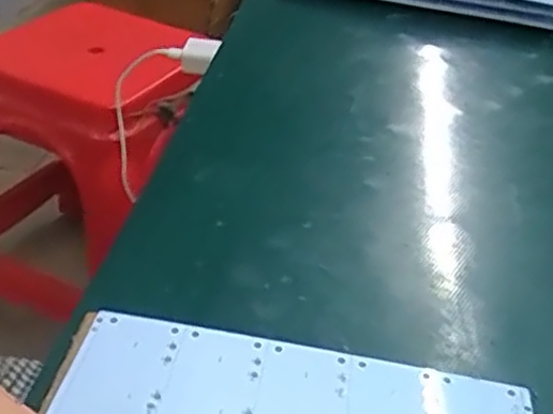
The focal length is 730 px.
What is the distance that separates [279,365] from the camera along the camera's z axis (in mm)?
274

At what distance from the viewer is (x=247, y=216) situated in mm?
376

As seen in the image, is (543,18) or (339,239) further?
(543,18)

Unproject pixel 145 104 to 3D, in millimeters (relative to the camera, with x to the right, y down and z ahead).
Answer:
(-173, -136, 963)

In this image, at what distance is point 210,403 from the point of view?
25.6 cm

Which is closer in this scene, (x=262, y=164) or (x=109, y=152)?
(x=262, y=164)

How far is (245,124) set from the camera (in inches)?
18.02

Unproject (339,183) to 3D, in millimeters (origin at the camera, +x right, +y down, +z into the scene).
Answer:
(35, -13, 411)

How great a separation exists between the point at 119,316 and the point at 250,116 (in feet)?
0.693

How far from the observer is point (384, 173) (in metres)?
0.421

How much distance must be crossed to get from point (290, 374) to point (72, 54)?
2.983 ft

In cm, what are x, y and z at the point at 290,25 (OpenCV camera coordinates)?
(1.2, -14.6, 58.0)

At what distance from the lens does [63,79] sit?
1.069 m

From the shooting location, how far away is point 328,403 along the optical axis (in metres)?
0.263

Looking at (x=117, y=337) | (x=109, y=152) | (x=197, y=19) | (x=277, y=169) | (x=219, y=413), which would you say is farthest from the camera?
(x=197, y=19)

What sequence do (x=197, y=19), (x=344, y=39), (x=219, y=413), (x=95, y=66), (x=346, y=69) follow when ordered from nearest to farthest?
(x=219, y=413) < (x=346, y=69) < (x=344, y=39) < (x=95, y=66) < (x=197, y=19)

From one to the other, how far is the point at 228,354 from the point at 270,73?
0.287 m

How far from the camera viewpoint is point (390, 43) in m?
0.581

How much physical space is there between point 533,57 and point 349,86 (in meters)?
0.166

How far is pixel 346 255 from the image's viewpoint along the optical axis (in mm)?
359

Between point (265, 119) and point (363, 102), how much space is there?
0.073m

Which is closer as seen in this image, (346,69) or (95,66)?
(346,69)

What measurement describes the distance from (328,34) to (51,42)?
0.642 metres
